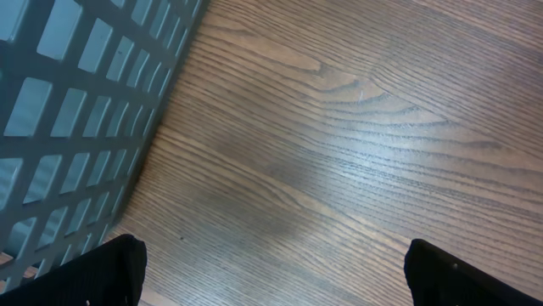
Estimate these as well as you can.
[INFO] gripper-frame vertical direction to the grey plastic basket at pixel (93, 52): Up.
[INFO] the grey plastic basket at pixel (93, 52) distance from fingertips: 5 in.
